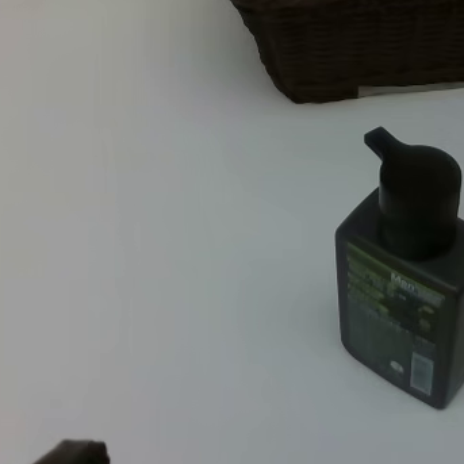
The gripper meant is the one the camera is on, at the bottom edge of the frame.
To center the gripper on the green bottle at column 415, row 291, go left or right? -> right
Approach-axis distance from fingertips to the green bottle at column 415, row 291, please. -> 0.197 m
